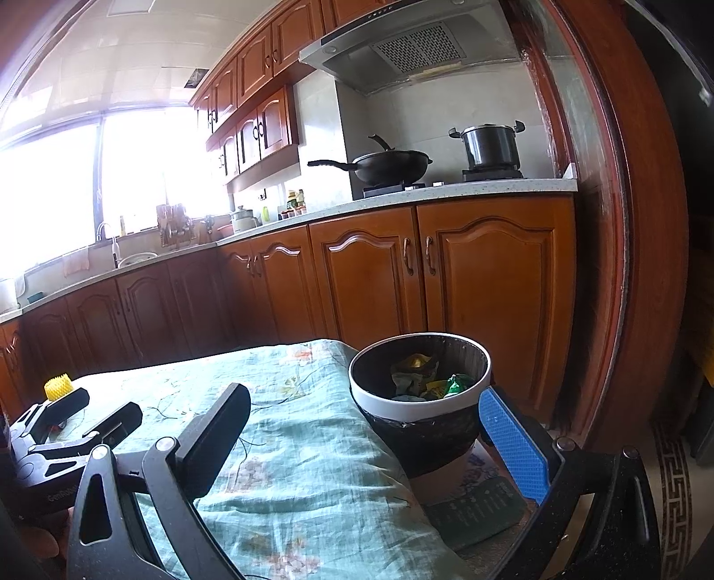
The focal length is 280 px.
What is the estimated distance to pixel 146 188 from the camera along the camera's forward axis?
144.1cm

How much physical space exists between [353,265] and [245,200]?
1646mm

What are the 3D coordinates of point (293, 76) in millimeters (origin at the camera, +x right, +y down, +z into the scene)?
(-371, -1246, 1060)

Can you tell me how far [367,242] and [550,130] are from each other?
3.030 ft

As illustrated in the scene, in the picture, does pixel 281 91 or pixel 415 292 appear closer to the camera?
pixel 415 292

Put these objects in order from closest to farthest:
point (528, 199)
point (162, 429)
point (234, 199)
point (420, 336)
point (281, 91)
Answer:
1. point (162, 429)
2. point (420, 336)
3. point (528, 199)
4. point (281, 91)
5. point (234, 199)

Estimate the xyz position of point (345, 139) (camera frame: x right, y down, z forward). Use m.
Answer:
(-0.078, -0.791, 1.132)

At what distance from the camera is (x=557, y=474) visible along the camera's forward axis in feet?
0.169

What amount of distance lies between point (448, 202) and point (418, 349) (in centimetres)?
44.1

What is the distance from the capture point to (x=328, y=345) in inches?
20.75

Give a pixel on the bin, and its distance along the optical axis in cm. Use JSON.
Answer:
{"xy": [420, 404], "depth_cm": 28.6}

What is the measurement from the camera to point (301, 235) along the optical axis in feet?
3.465

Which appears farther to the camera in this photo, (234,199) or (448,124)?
(234,199)

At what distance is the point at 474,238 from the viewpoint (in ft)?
2.230

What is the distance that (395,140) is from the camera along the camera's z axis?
1224 mm

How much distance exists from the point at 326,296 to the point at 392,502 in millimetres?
932

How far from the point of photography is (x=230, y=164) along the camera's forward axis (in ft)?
5.376

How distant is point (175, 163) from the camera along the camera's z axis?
63.05 inches
